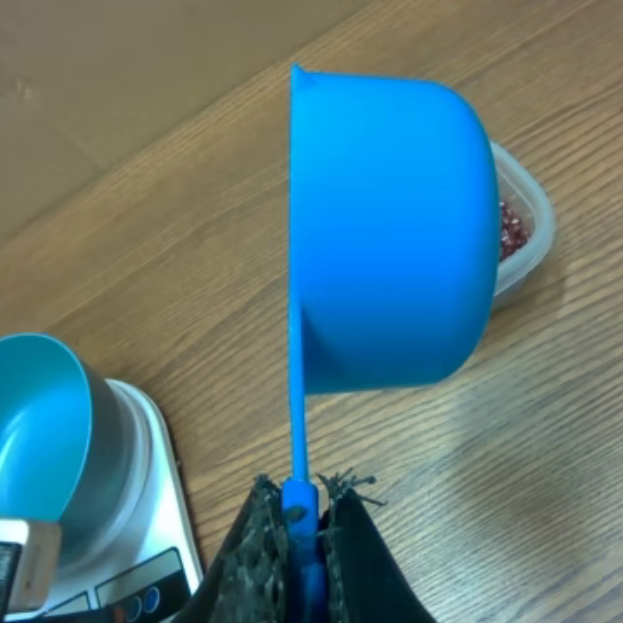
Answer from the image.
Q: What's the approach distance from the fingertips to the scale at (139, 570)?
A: approx. 0.198 metres
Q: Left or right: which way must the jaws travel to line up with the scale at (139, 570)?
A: left
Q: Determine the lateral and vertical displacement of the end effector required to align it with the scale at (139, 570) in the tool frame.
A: left: 0.124 metres / down: 0.247 metres
